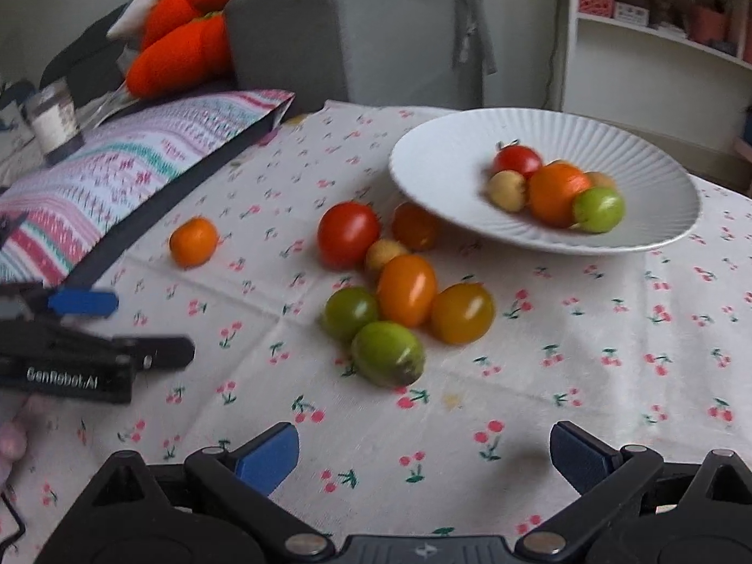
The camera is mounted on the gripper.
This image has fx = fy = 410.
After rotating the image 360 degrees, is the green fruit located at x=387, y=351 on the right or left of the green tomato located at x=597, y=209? left
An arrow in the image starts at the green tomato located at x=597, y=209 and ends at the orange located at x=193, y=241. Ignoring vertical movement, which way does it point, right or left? left
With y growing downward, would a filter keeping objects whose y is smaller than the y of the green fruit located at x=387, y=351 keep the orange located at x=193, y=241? yes
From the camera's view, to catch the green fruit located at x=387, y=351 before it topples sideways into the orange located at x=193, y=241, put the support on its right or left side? left
